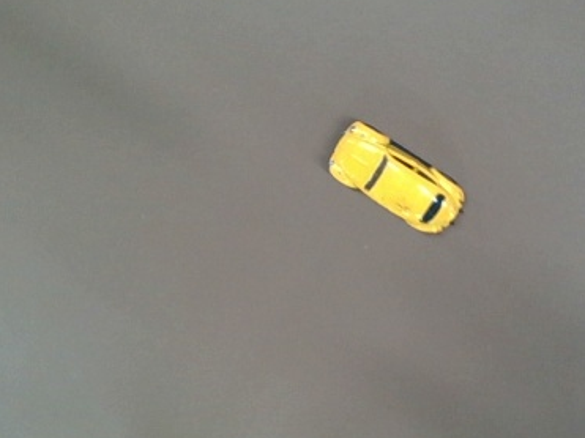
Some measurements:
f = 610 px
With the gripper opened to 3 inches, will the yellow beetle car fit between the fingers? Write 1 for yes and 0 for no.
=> 1
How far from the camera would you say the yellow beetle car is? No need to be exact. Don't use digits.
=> Eighteen inches
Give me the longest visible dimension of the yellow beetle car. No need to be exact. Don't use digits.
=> Four inches
